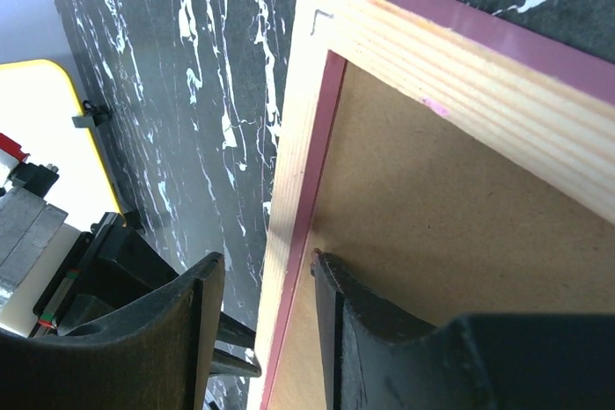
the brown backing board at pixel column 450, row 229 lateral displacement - 47 mm to the right
